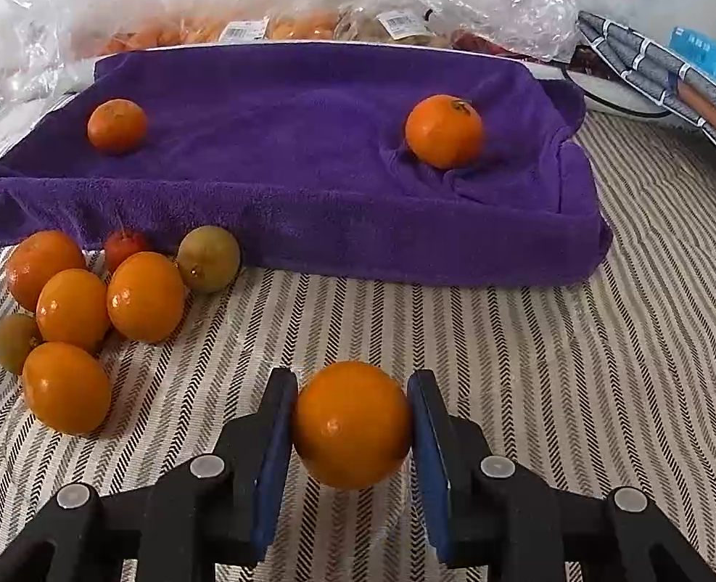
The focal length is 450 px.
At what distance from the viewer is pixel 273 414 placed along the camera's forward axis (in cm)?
9.5

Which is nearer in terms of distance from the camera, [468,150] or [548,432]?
[548,432]

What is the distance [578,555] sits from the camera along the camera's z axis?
0.208 ft

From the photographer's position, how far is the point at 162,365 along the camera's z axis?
158mm

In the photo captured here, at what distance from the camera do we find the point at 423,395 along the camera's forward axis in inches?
4.12

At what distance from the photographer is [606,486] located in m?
0.123

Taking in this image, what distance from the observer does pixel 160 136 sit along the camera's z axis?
270 millimetres

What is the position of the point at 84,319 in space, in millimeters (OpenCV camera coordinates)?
(-104, 12, 147)

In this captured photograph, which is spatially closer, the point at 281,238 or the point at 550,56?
the point at 281,238

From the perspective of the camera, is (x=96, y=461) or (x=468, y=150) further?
(x=468, y=150)

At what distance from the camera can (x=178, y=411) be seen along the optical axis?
0.145 meters

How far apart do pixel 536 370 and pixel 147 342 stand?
148mm

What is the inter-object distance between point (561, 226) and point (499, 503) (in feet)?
0.404

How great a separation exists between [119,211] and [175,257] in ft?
0.115

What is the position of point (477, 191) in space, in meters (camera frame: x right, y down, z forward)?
(0.060, -0.049, 0.216)

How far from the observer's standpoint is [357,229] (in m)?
0.173

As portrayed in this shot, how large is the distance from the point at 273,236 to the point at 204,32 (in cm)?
35.2

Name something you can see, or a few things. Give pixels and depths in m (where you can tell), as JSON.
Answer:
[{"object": "purple towel", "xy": [307, 182]}, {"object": "striped bedspread", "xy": [634, 392], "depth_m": 0.149}]
